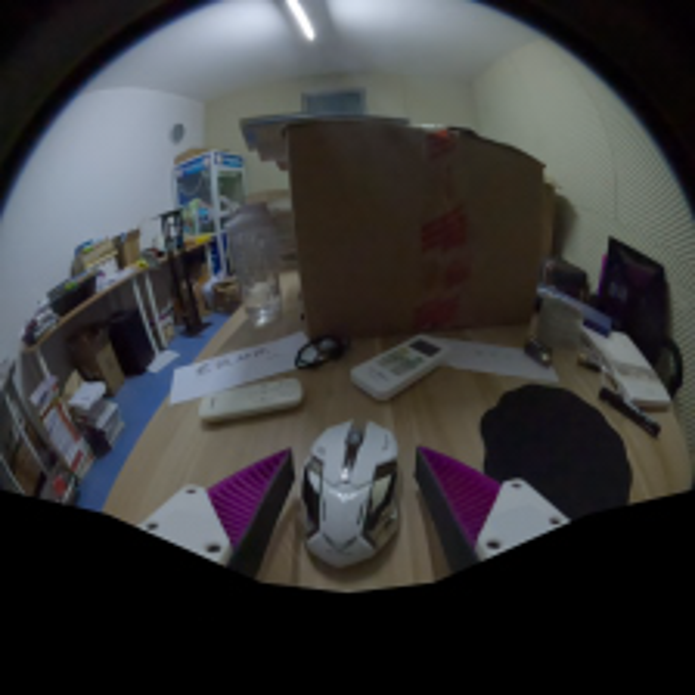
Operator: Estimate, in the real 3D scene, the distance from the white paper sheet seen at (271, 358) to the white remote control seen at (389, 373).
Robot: About 171 mm, straight-line.
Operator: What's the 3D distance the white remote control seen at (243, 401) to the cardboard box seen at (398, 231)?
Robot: Roughly 279 mm in a straight line.
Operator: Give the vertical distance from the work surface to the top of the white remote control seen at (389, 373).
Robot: It reaches 19 mm.
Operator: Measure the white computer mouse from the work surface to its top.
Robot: I'd say 42 mm.
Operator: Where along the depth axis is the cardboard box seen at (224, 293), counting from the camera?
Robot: It's about 2332 mm away.
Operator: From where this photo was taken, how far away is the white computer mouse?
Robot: Maybe 159 mm.
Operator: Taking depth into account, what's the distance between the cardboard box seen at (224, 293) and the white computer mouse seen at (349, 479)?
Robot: Close to 2530 mm.
